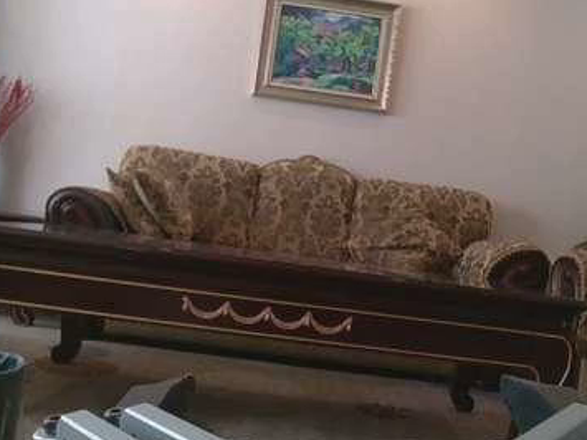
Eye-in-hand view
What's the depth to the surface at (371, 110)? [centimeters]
379.9 centimeters.
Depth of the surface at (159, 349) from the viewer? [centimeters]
Its depth is about 283.5 centimeters.
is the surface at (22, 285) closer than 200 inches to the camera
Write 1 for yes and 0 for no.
1
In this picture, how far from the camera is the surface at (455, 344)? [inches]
Roughly 67.4 inches.
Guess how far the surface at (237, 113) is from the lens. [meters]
Estimated at 3.812 meters.
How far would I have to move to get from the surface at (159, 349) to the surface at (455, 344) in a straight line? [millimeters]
1534 millimeters or so.
